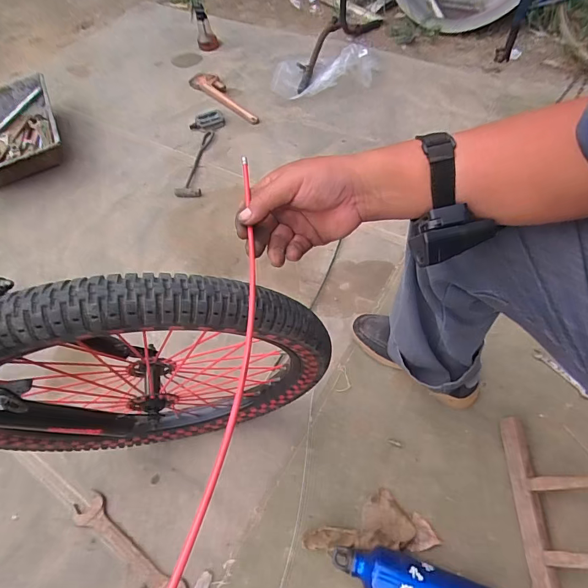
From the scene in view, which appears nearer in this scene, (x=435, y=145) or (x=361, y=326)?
(x=435, y=145)

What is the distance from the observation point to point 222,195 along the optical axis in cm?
111.5

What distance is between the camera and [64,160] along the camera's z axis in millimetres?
1289

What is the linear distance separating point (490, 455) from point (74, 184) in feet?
4.290

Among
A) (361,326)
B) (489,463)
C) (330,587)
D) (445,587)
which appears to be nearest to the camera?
(445,587)

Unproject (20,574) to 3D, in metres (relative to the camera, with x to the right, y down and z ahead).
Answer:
(-0.452, 0.463, 0.646)

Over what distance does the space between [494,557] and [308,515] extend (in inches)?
11.61

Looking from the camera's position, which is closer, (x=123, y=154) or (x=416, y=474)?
(x=416, y=474)

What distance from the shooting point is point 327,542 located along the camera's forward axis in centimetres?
61.5

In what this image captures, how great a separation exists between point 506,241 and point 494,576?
1.759 feet

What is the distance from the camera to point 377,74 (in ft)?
4.296

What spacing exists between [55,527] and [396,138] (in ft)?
4.187

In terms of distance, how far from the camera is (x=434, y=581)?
0.553 metres

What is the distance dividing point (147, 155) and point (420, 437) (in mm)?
1106

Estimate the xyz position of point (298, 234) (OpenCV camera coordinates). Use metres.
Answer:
(0.005, -0.061, 0.400)

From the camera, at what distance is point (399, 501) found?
2.175 ft

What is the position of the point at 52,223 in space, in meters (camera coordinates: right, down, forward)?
(-0.691, -0.201, 1.118)

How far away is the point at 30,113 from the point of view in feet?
4.582

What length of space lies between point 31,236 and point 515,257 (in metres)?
1.190

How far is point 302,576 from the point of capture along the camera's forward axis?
615 mm

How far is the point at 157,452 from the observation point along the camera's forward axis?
73.4 cm

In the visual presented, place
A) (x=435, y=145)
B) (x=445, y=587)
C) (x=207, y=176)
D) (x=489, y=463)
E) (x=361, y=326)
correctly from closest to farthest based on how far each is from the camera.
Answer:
1. (x=435, y=145)
2. (x=445, y=587)
3. (x=489, y=463)
4. (x=361, y=326)
5. (x=207, y=176)

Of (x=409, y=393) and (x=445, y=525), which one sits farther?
(x=409, y=393)
